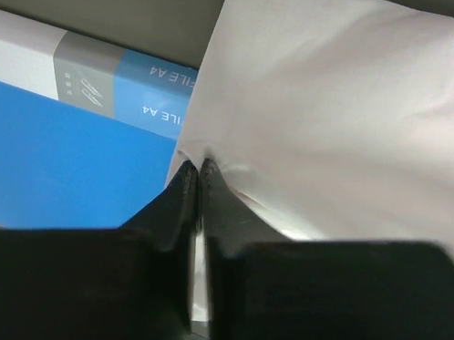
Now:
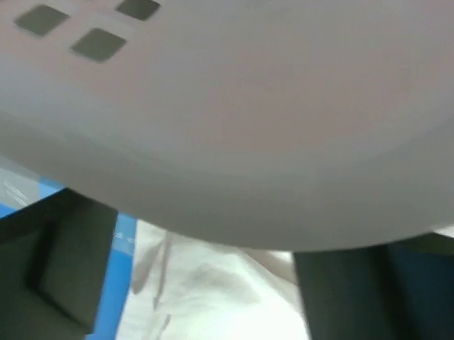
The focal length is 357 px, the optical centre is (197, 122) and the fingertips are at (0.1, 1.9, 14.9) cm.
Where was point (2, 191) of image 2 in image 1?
[77, 91]
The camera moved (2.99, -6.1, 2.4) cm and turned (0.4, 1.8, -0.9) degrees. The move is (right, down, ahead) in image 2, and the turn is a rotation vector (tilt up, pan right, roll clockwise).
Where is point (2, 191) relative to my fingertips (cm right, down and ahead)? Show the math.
Same point in image 1: (77, 91)
Lens distortion: small
Without the rotation = (77, 91) rotated by (-0.4, -1.8, 0.9) degrees = (65, 91)
Parallax in y = 91 - 191 = -100 px
Pixels from centre = 91 - 122 = -31 px
Depth = (focal length × move down - pixels from centre × move ahead) / parallax = (357 × (-6.1) - (-31) × 2.4) / (-100) = (-2177.7 - (-74.4)) / (-100) = -2103.3 / (-100) = 21.0 cm
Right of the camera = (x - centre x) × depth / focal length = (2 - 197) × 21.0 / 357 = -11.5 cm
Down from the camera = (y - centre y) × depth / focal length = (191 - 122) × 21.0 / 357 = 4.1 cm
Offset = (right, down, depth) - fingertips = (-11.5, 4.1, 21.0) - (0.1, 1.9, 14.9) = (-11.6, 2.2, 6.1) cm
Between the fingers? no
